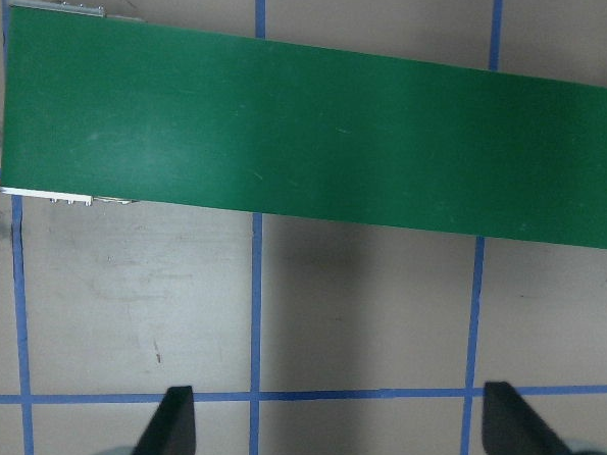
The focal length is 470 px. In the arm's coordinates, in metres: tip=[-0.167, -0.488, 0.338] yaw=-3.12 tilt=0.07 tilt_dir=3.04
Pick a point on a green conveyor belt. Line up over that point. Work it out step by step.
Green conveyor belt: at (125, 110)
Where the gripper would land: (288, 243)
Gap right in the picture: about -0.141 m
Gap up in the picture: about 0.128 m
Picture right, in the arm's axes = (cos(yaw), sin(yaw)) = (cos(-3.12), sin(-3.12)) = (-1.000, -0.022)
Picture up, in the arm's axes = (-sin(yaw), cos(yaw)) = (0.022, -1.000)
Move = gap right * picture right + gap up * picture up = -0.141 * (-1.000, -0.022) + 0.128 * (0.022, -1.000) = (0.144, -0.125) m
Goal = tip + move = (-0.167, -0.488) + (0.144, -0.125) = (-0.023, -0.613) m
Distance to move = sqrt(0.144^2 + (-0.125)^2) = 0.191 m
Lined up to begin with (within 0.02 m)? 0.191 >= 0.02, so no
